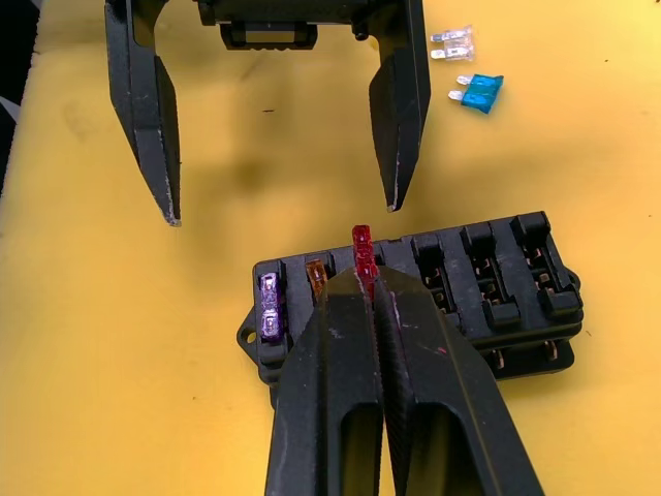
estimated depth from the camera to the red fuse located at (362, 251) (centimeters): 10.8
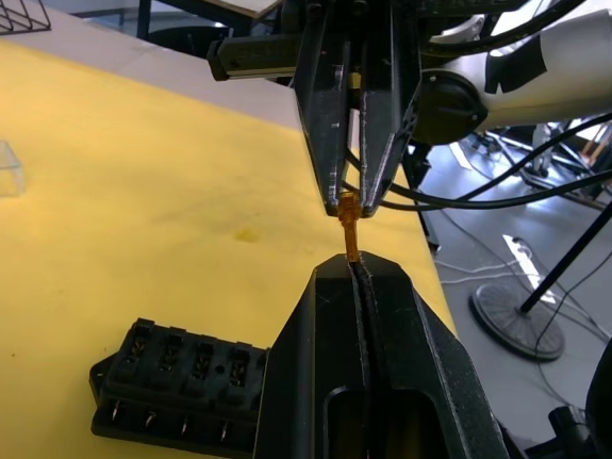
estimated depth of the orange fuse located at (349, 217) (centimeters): 9.1
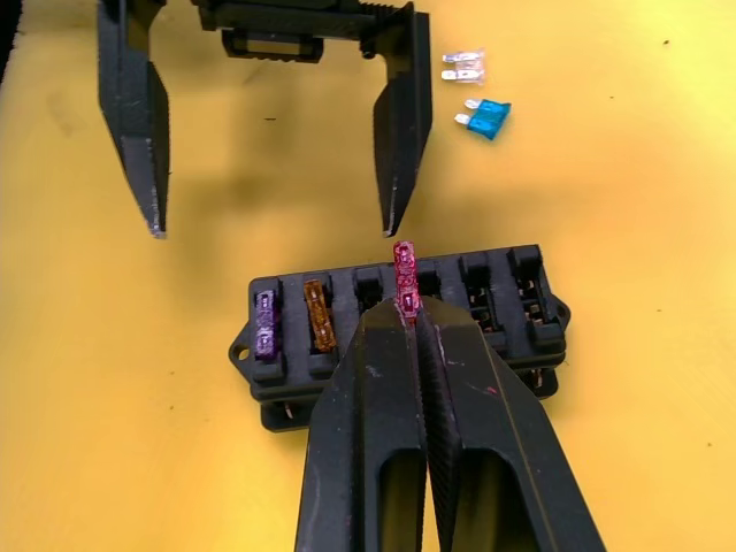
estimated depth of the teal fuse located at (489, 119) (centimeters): 18.3
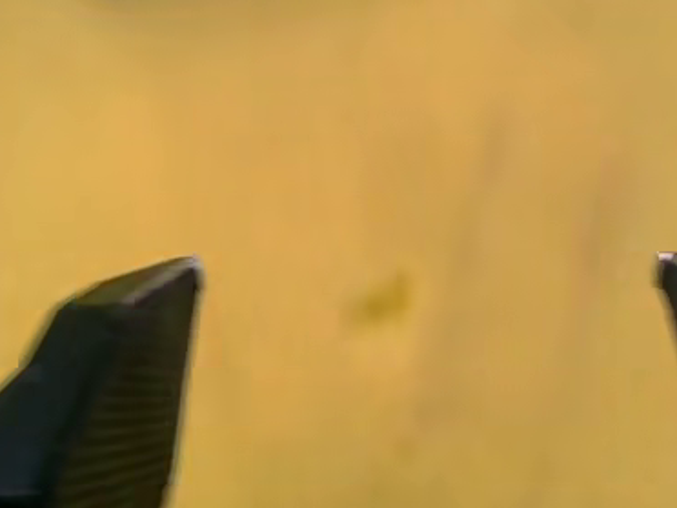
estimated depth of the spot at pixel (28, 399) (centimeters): 6.4
